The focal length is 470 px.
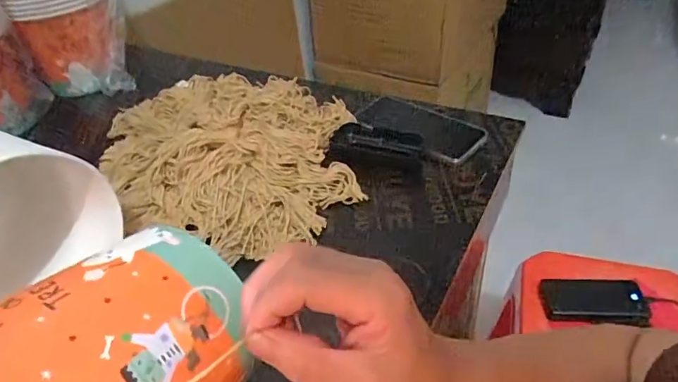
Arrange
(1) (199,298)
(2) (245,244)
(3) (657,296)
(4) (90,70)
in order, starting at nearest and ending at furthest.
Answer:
(1) (199,298) → (2) (245,244) → (4) (90,70) → (3) (657,296)

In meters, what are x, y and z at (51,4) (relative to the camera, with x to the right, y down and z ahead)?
(-0.380, -0.247, 0.626)

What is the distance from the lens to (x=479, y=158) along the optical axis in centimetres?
56.1

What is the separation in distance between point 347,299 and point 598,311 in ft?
2.31

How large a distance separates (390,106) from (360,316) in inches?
18.24

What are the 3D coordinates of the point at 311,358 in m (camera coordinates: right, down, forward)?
(-0.013, 0.078, 0.220)

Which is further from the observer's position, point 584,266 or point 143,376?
point 584,266

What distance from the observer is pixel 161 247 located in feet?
0.98

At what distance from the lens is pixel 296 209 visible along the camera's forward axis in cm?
49.0

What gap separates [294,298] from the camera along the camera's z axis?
0.22 metres

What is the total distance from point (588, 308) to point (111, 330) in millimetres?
757

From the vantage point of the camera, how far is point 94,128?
73.2cm

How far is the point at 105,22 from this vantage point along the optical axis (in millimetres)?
682

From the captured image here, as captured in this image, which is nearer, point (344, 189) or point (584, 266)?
point (344, 189)

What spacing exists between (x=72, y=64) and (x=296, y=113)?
361mm

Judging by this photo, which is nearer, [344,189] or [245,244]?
[245,244]

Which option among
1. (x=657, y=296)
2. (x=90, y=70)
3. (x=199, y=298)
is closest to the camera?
(x=199, y=298)

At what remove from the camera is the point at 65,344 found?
0.753 ft

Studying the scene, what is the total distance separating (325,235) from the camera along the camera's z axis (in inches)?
18.96

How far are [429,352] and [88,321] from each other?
0.17 meters

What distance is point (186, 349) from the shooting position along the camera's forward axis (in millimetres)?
262

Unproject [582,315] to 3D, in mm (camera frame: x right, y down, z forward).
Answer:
(397, 203, 771)

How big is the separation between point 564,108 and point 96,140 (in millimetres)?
2104
